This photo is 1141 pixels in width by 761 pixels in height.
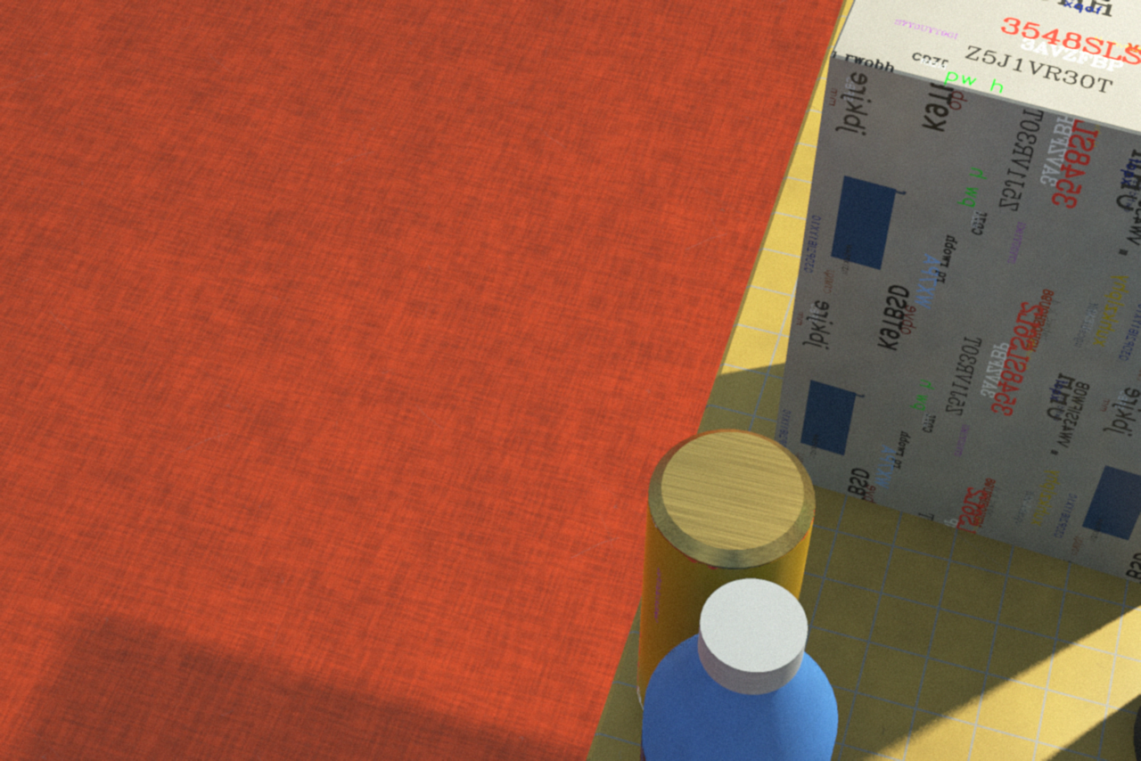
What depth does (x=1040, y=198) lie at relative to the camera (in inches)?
24.27

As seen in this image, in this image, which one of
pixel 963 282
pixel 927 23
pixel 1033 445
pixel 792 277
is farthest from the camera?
pixel 792 277

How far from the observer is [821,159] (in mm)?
638

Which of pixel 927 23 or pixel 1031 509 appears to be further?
pixel 1031 509

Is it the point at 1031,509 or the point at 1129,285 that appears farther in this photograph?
the point at 1031,509

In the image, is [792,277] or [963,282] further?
[792,277]

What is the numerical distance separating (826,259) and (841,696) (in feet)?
0.545

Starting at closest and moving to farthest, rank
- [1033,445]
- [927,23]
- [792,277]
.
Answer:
[927,23] → [1033,445] → [792,277]

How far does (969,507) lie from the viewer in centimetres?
75.3

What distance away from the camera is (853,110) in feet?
2.022

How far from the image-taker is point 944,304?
2.198 ft

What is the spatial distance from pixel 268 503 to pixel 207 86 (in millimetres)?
556

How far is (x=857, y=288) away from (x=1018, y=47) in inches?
4.36

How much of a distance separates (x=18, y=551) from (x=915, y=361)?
1.245 m

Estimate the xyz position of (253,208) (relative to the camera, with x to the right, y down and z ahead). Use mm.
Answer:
(-327, -177, 2017)

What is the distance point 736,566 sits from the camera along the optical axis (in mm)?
603

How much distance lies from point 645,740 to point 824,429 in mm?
198

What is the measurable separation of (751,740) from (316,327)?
1404 mm

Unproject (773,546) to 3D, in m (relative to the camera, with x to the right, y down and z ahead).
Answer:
(0.063, 0.052, 0.605)

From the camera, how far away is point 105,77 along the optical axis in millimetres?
2134

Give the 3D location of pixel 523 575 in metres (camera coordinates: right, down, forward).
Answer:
(-0.042, 0.175, 1.749)

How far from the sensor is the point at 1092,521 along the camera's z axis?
0.732 m

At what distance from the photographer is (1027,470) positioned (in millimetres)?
723
